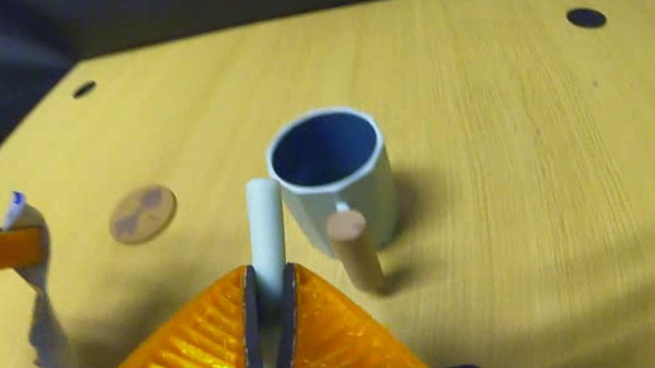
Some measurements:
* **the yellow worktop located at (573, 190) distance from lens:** 300 millimeters
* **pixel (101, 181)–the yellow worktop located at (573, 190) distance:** 519 millimeters
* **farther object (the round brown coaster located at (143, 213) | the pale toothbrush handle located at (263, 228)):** the round brown coaster
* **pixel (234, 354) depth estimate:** 97 millimeters
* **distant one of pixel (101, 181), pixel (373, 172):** pixel (101, 181)
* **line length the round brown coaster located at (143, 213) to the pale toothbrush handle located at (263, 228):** 317 millimeters
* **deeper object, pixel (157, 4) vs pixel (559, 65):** pixel (157, 4)
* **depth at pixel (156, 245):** 379 millimeters
